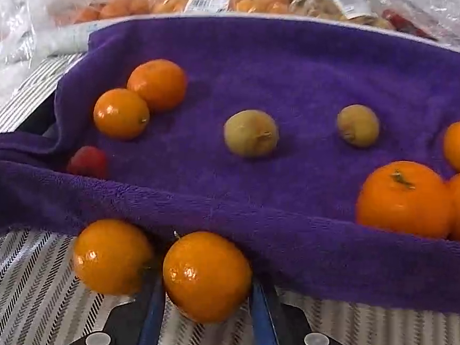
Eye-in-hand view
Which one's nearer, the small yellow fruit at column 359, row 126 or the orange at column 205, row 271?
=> the orange
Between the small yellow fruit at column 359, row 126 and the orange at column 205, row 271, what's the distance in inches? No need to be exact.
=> 5 inches
